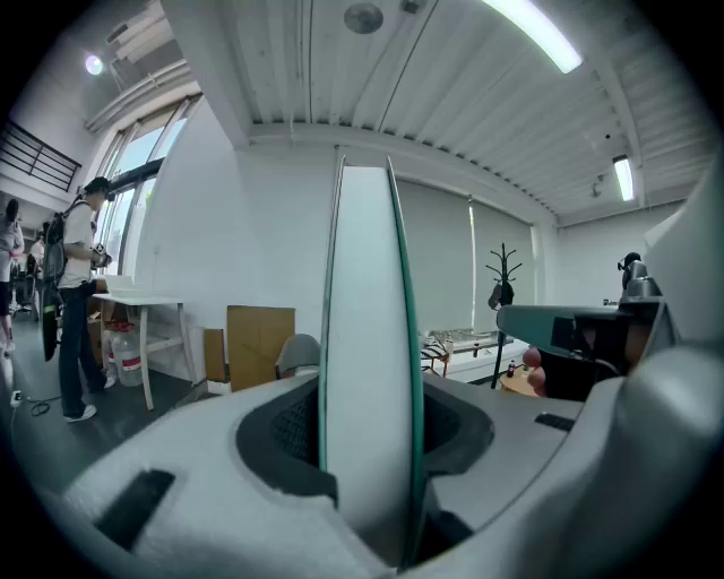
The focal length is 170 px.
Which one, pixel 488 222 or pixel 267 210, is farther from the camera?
pixel 488 222

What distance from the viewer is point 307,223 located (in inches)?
56.59

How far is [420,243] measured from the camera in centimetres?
180.7

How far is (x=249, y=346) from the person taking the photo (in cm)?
128.1

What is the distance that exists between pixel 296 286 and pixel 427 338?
118.5 cm

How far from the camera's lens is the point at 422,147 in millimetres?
1544

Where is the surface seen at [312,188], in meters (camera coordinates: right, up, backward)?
(-0.454, 0.967, -1.445)

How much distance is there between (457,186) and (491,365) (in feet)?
7.748

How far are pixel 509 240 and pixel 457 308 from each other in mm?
1494

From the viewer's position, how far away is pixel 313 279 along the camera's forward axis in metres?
1.448

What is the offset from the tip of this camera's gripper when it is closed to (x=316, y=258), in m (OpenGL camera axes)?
(-0.399, 0.331, -1.344)

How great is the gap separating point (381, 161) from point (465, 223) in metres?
1.294

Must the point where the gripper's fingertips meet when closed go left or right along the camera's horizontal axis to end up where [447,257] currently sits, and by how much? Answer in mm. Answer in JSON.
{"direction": "right", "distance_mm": 1018}

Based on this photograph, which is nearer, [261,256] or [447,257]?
[261,256]

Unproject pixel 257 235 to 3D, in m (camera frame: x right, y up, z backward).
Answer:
(-0.922, 0.485, -1.347)

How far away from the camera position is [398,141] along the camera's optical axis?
149.1 centimetres

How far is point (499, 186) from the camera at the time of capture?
1782 mm

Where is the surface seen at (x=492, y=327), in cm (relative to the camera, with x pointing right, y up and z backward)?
(183.1, -52.2, -199.2)

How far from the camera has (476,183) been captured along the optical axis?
183.1cm

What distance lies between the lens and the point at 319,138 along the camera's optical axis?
1.360 metres

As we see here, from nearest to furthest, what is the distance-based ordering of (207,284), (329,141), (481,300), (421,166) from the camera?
(207,284)
(329,141)
(421,166)
(481,300)

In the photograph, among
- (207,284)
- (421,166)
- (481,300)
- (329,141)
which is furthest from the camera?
(481,300)

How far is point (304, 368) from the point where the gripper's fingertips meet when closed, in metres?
1.544

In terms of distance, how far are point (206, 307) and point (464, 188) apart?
316.5 centimetres

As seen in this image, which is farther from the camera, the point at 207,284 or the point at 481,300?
the point at 481,300

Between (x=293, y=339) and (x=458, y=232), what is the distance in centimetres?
219.3

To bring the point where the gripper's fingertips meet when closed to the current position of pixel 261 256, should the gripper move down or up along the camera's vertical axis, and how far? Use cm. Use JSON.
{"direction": "up", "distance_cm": 35.0}
